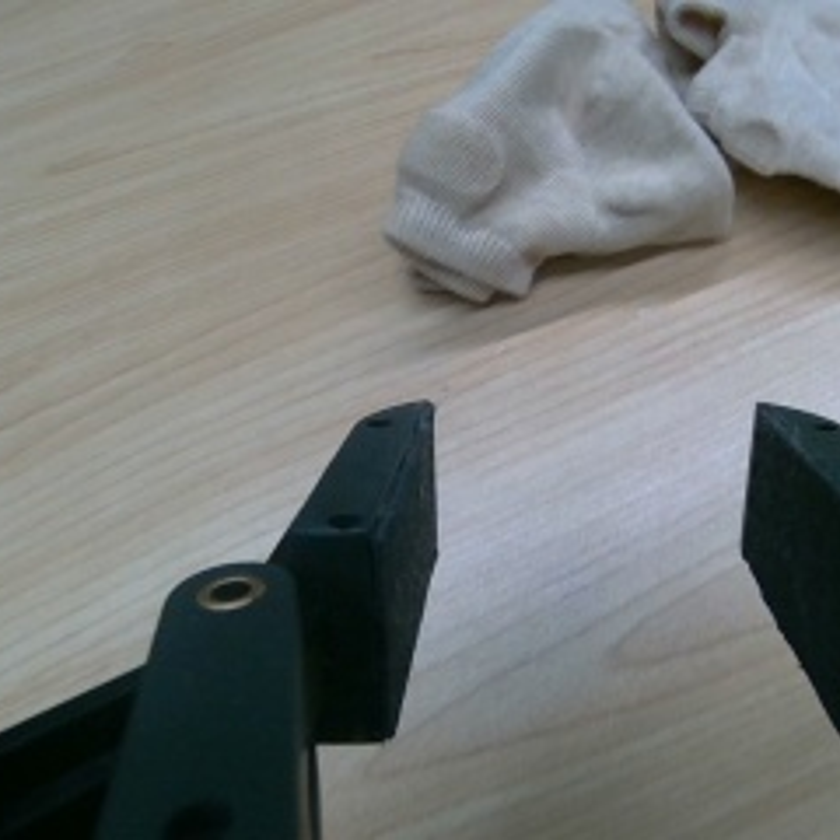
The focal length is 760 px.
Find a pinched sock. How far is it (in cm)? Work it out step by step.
Position in the image: (561, 162)
Edges: (398, 189), (680, 106)
Size in the image = sqrt((680 - 398)^2 + (189 - 106)^2) = 294 px
Actual size ≈ 6.9 cm
Depth = focal length * actual size / size in the image = 760 * 6.9 / 294 = 17.8 cm
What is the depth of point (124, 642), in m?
0.16
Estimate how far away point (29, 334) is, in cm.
21.3
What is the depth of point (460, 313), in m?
0.20
